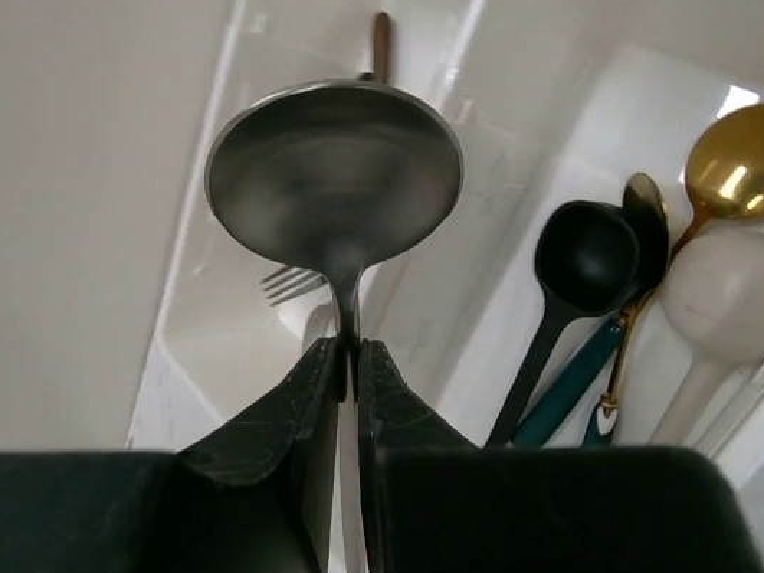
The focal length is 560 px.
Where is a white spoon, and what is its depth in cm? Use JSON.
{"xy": [731, 294], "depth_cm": 19.0}
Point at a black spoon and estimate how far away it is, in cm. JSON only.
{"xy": [581, 256], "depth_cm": 23.0}
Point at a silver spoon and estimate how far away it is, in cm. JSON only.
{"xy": [334, 176], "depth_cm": 11.5}
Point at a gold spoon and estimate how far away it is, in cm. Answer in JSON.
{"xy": [751, 156], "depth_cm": 19.9}
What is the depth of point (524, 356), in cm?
28.5
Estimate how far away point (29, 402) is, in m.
0.505
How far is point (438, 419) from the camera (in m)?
0.090
